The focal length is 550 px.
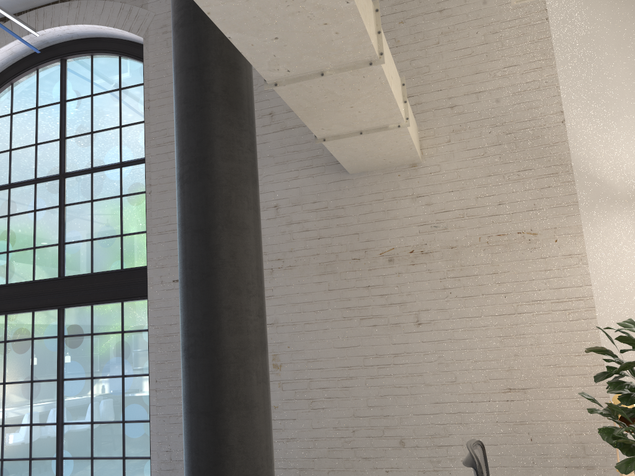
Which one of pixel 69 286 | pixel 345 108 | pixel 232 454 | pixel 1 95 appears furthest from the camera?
pixel 1 95

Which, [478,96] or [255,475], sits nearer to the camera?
[255,475]

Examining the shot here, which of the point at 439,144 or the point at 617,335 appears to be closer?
the point at 617,335

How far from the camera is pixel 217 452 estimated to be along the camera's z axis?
3.03 m

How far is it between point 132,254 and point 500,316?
11.5ft

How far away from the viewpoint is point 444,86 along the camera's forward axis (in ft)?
14.5

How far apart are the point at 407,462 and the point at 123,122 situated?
14.0 feet

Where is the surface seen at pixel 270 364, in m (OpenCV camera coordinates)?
(-0.38, 0.97, 4.51)

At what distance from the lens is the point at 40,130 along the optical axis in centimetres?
605

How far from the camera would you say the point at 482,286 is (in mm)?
4101

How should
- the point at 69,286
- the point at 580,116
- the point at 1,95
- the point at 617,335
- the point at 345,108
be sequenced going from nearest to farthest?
the point at 345,108, the point at 617,335, the point at 580,116, the point at 69,286, the point at 1,95

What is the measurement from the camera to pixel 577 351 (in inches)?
151

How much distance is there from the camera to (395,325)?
425 centimetres

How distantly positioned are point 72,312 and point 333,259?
2.88 meters

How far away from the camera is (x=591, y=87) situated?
4077 millimetres

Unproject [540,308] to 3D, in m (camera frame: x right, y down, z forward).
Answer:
(1.61, 0.45, 3.96)

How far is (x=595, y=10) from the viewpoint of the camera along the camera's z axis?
13.6 feet

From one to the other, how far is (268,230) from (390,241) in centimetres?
105

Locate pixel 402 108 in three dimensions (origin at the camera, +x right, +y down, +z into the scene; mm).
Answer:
(531, -865, 3450)

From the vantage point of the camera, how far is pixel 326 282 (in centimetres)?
447

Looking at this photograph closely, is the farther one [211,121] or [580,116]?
[580,116]

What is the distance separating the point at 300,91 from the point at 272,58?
39 cm

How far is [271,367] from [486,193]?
86.3 inches
